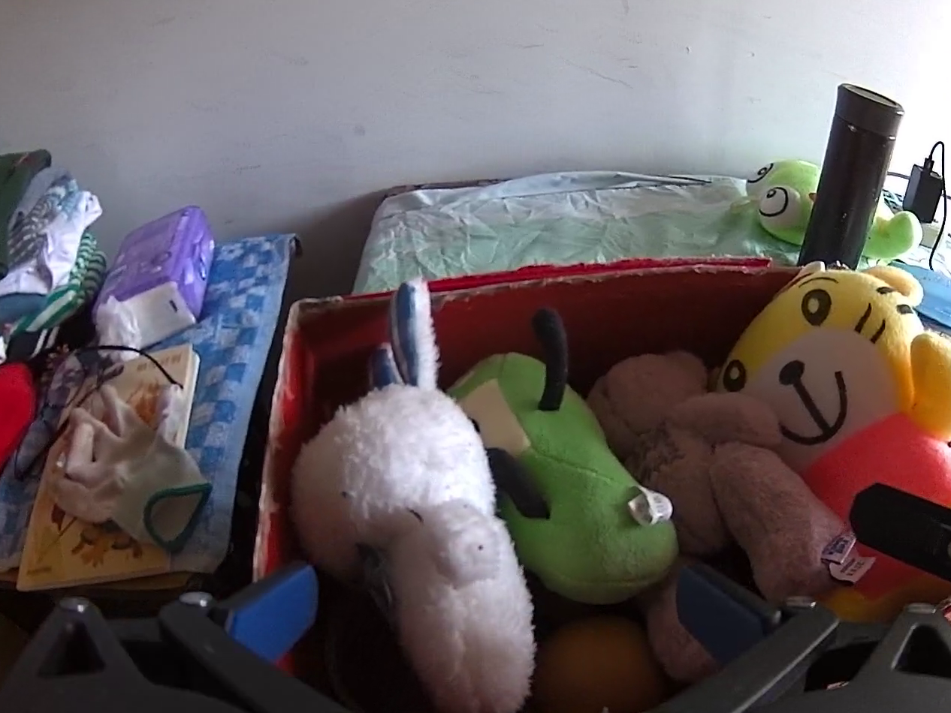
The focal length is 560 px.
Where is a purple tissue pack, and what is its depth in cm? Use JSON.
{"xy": [154, 286], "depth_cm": 41.4}
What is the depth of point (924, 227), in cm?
53.8
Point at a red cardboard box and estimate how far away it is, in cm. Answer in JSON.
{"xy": [626, 310], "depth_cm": 26.7}
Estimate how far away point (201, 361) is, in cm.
42.9
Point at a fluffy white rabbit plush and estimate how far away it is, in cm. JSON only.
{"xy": [392, 503], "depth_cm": 16.7}
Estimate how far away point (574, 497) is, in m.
0.199
